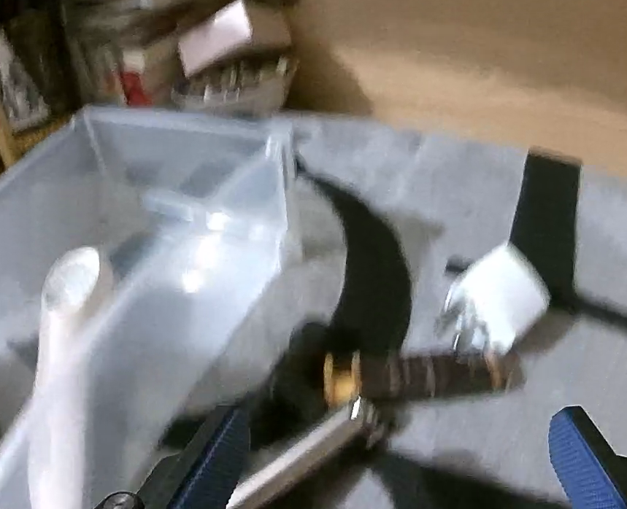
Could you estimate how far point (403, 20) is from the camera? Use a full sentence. In this image, the depth of point (403, 20) is roughly 33.8 cm.
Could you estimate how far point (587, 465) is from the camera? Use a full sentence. In this image, the depth of point (587, 465) is roughly 7.6 cm.
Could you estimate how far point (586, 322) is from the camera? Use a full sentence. In this image, the depth of point (586, 322) is roughly 20.0 cm.
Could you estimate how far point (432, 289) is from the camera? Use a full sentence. In this image, the depth of point (432, 289) is roughly 22.7 cm.
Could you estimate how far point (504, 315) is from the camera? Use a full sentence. In this image, the depth of point (504, 315) is roughly 18.0 cm.
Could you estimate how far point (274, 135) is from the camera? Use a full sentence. In this image, the depth of point (274, 135) is roughly 20.5 cm.
